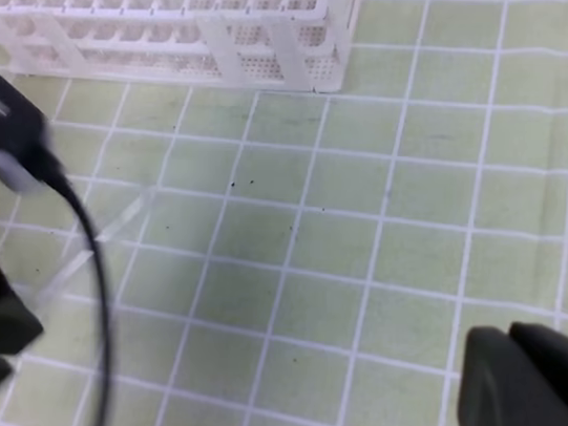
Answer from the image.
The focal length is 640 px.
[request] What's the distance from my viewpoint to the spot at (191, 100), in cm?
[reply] 42.4
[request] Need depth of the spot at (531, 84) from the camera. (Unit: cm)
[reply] 37.8
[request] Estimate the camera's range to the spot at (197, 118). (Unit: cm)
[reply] 41.7
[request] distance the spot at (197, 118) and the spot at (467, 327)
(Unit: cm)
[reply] 21.2
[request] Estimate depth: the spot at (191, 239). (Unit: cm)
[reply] 38.0
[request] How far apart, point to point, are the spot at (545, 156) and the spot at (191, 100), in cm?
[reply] 21.9
